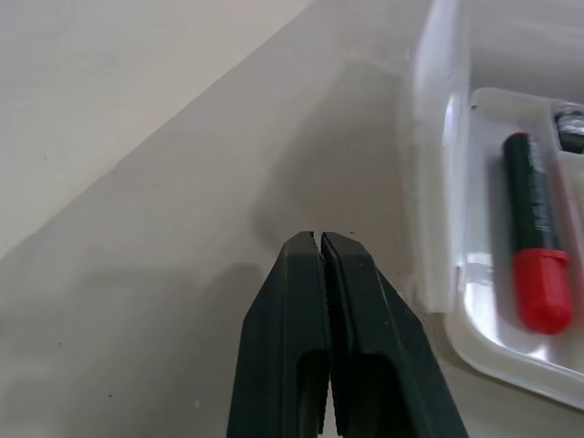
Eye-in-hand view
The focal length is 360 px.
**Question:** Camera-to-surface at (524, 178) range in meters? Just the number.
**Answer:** 0.166

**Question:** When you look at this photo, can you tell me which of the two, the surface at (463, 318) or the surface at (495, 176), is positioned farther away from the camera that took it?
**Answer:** surface at (495, 176)

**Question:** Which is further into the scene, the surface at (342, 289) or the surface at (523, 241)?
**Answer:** surface at (523, 241)

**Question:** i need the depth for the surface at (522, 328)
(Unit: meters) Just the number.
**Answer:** 0.131

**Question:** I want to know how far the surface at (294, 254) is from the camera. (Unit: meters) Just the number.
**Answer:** 0.077

